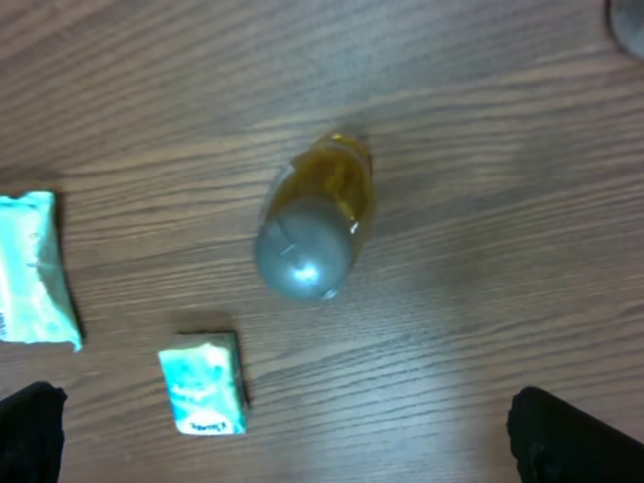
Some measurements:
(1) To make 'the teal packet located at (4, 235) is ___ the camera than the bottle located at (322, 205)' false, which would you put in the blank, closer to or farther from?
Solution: closer to
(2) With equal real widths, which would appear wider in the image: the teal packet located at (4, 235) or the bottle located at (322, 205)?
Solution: the bottle
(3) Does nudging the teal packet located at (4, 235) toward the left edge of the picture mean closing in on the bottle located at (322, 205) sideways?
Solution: no
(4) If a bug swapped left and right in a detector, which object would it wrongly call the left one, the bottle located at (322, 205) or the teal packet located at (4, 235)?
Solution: the bottle
